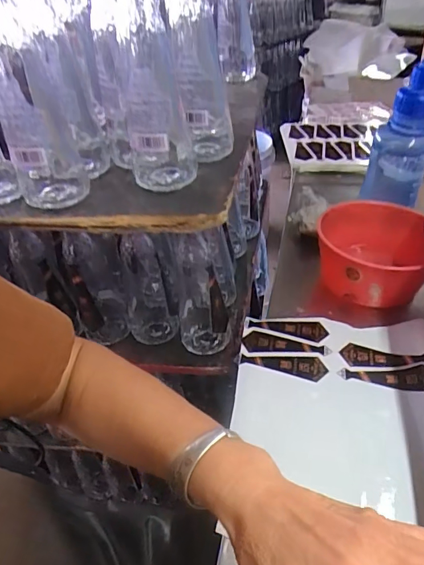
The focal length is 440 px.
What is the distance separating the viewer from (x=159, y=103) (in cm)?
43.2

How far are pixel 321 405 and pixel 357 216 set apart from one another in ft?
1.05

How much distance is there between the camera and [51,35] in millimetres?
481

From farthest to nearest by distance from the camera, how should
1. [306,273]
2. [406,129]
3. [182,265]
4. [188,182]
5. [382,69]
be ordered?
[382,69] > [306,273] > [406,129] > [182,265] > [188,182]

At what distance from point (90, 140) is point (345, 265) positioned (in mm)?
337

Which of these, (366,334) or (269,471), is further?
(366,334)

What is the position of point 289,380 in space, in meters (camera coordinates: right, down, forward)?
(0.088, 0.112, 0.486)

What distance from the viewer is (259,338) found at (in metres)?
0.55

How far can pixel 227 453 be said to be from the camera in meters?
0.27

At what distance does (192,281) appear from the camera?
567mm

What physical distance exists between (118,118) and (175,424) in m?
0.35

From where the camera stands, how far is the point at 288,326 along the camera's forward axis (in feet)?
1.83

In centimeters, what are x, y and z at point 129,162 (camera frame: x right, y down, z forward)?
(-9.2, -13.4, 53.1)

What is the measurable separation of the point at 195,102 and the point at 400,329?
362 mm

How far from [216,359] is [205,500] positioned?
33.7 centimetres

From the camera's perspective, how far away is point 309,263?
2.405ft

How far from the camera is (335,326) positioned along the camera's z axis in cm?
56.2

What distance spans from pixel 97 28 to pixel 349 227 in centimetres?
41.1

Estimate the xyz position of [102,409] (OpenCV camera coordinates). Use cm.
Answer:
(-8.0, 9.5, 32.3)

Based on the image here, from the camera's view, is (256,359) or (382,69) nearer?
(256,359)

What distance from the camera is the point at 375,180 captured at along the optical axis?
827 millimetres

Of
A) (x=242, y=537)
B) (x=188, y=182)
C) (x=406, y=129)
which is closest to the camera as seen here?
(x=242, y=537)
